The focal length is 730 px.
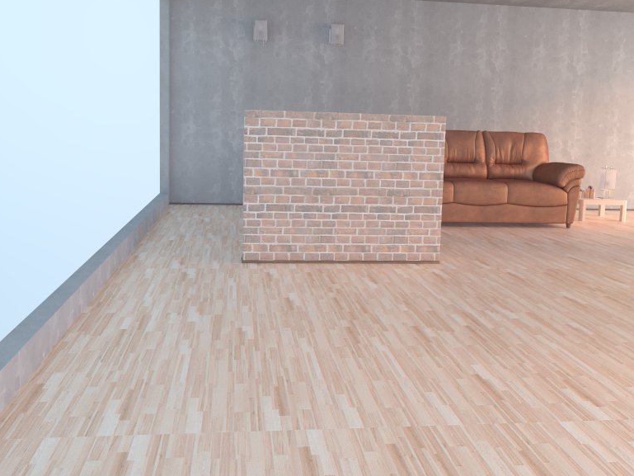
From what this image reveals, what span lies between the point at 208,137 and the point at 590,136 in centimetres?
474

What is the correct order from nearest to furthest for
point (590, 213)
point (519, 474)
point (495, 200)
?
point (519, 474) → point (495, 200) → point (590, 213)

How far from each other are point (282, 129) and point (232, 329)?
1.94 meters

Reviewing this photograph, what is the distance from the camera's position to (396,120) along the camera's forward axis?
5.08 meters

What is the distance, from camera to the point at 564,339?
342 centimetres

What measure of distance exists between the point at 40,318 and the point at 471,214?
4968 millimetres

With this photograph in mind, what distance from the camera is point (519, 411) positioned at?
2536 millimetres

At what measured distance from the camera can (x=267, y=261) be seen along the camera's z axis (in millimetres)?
5131

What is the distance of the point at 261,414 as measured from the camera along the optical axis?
247cm

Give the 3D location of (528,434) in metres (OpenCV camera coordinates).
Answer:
(0.68, 0.63, 2.35)

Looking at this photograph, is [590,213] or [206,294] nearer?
[206,294]

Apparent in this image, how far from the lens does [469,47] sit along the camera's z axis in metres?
8.71

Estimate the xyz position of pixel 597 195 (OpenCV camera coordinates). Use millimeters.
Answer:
(3315, -497, 8520)

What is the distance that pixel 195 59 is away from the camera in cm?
839

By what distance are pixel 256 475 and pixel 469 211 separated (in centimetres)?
552

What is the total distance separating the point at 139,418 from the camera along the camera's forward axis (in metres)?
2.42

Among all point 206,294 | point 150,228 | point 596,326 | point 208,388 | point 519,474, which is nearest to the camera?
point 519,474

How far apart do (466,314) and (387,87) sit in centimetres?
532

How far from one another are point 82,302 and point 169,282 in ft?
2.55

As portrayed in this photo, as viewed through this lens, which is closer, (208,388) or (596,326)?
(208,388)

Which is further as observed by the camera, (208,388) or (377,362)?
(377,362)

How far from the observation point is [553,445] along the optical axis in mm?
2264

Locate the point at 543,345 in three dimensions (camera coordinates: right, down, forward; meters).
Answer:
(1.04, 0.49, 3.32)
